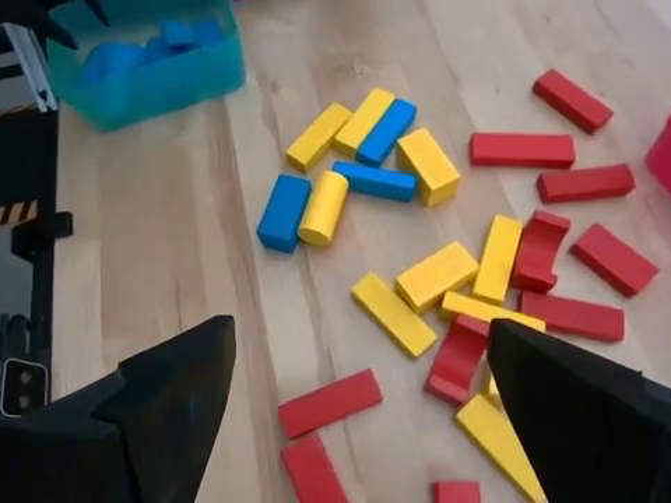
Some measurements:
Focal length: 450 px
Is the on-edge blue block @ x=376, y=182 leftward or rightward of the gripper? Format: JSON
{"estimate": "right"}

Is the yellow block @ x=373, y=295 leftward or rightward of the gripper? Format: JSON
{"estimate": "right"}

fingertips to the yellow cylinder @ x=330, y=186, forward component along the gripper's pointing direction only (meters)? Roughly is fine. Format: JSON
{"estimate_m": 0.30}

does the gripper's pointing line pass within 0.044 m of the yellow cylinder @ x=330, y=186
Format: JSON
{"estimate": true}

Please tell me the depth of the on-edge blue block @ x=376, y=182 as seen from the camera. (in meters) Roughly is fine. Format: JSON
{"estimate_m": 0.40}

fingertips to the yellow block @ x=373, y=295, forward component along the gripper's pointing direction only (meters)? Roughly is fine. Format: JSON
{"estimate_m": 0.24}

